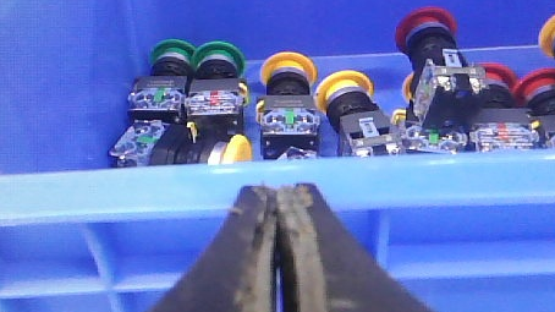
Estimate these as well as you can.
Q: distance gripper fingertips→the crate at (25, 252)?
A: About 6.3 centimetres straight-line.
